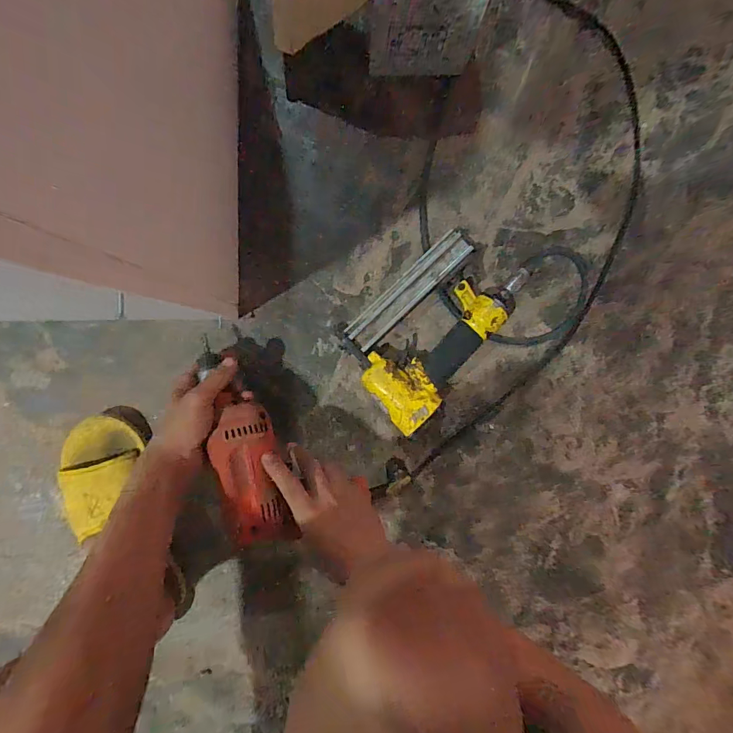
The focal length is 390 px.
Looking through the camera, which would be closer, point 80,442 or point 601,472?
point 80,442

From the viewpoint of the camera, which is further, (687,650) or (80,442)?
(687,650)

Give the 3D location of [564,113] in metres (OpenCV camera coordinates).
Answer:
(0.270, -0.345, 0.533)

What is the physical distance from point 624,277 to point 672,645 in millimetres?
529

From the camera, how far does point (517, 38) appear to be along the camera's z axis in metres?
0.510

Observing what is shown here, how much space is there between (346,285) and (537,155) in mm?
316

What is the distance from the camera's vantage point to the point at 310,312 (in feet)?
1.707

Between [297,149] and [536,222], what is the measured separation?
13.20 inches

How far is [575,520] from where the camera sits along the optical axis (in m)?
0.557

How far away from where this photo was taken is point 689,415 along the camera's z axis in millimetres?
571

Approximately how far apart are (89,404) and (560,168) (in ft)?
2.340

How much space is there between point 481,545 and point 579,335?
32.4cm

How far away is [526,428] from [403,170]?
392 millimetres

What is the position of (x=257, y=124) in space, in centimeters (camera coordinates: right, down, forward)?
(-13.9, -31.0, 50.0)

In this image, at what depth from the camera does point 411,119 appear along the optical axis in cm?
51.7

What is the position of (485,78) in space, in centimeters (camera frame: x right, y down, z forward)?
(15.7, -37.8, 51.3)

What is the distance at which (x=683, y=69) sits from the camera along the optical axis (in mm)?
531

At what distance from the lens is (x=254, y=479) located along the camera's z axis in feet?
1.343

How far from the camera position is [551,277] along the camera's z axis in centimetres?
53.5

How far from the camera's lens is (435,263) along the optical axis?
0.497 m
